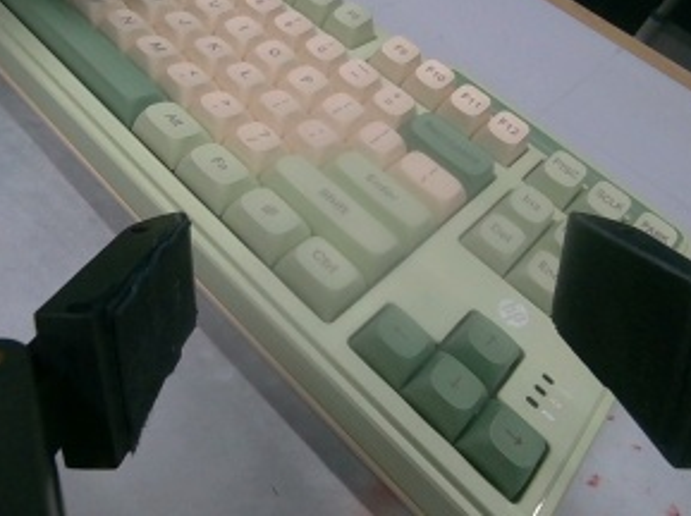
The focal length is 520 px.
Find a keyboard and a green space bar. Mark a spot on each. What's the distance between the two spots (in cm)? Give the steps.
Keyboard: pixel (378, 192), depth ≈ 17.2 cm
Green space bar: pixel (104, 68), depth ≈ 17.8 cm
Offset in the image plane ≈ 10.4 cm
Depth offset = 17.8 − 17.2 = 0.6 cm
Total distance = √(offset in the image plane² + depth offset²) = √(10.4² + 0.6²) = 10.4 cm
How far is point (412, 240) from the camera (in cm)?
16.6
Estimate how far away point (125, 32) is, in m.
0.192
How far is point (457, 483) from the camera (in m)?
0.126
